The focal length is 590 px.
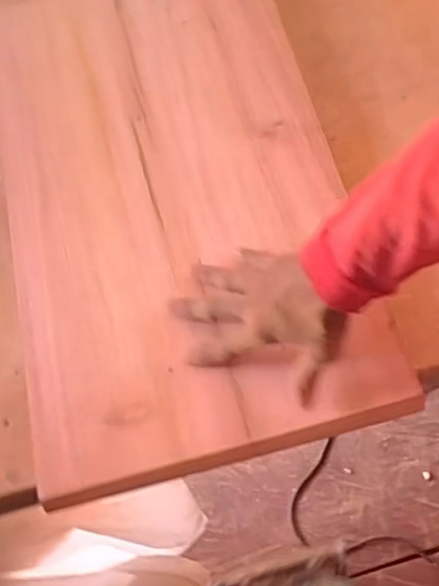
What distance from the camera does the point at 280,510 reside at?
1.22 metres

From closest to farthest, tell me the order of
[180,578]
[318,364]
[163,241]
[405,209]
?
[405,209], [318,364], [163,241], [180,578]

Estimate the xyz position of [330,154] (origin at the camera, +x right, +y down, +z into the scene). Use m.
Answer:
(0.119, -0.147, 0.625)

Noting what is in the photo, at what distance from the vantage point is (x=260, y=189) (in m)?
0.62

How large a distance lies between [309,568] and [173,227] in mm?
352

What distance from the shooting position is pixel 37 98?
71.6 cm

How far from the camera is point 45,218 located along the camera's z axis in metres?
0.65

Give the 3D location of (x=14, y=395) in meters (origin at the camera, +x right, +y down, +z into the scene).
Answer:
(-0.200, 0.101, 0.585)

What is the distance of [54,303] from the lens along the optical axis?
597 millimetres

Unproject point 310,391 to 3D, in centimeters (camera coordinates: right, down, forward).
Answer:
(7.9, 8.5, 50.0)

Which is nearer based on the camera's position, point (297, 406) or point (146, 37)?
point (297, 406)

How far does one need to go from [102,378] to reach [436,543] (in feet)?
3.04

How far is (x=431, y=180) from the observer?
0.34 m

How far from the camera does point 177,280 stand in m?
0.58

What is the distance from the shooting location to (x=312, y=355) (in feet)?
1.52

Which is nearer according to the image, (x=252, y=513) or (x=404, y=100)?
(x=404, y=100)

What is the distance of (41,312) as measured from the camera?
0.59 m

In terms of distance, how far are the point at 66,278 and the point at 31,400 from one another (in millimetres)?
129

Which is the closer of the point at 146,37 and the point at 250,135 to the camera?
the point at 250,135

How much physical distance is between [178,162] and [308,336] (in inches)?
11.44

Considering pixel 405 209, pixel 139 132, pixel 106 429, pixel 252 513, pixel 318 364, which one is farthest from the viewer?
pixel 252 513

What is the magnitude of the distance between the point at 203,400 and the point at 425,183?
11.02 inches

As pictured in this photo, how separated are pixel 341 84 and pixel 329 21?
0.10 m
